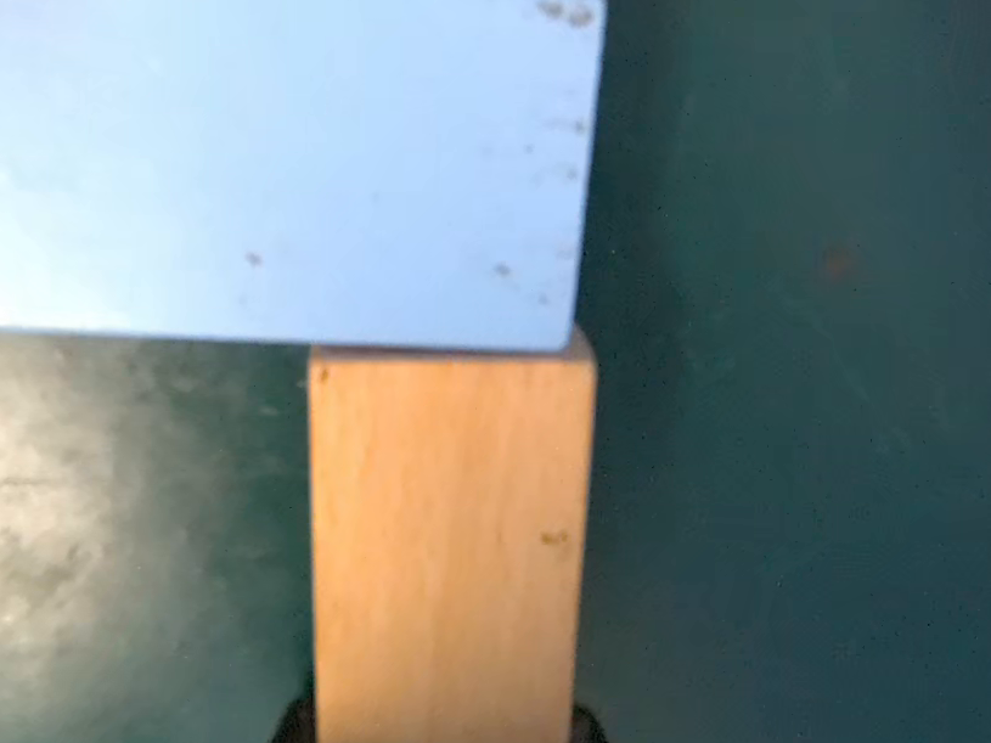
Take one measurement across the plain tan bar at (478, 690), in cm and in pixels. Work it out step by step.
Real size: about 2.4 cm
Opposite edges: (317, 693), (572, 689)
Apparent size = sqrt((572 - 317)^2 + (693 - 689)^2) = 255 px
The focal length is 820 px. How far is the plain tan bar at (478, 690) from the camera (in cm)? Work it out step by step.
Depth = focal length * real size / apparent size = 820 * 2.4 / 255 = 7.7 cm
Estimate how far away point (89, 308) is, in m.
0.07
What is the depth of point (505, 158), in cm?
6.6
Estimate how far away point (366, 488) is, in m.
0.07
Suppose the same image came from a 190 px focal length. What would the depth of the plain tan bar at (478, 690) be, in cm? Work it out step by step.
Depth = focal length * real size / apparent size = 190 * 2.4 / 255 = 1.8 cm
